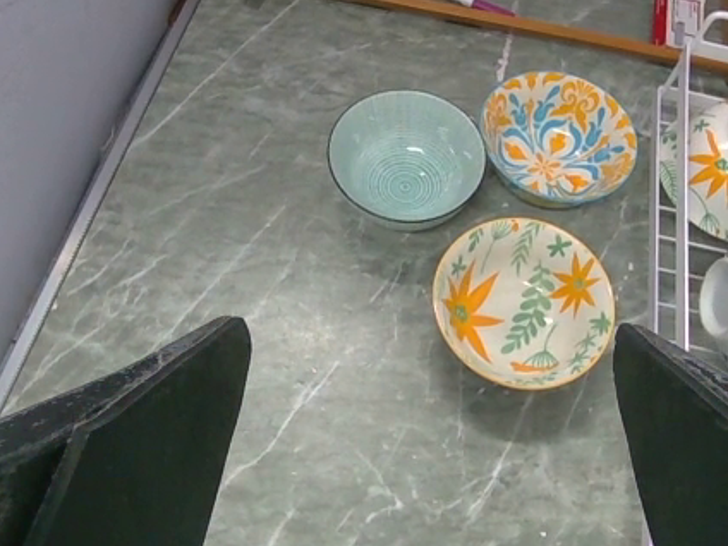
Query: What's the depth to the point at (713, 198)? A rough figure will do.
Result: About 45 cm
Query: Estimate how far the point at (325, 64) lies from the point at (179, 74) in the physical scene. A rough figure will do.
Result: About 12 cm
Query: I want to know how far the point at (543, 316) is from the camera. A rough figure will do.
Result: About 47 cm
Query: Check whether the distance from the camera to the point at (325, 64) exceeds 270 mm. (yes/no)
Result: Yes
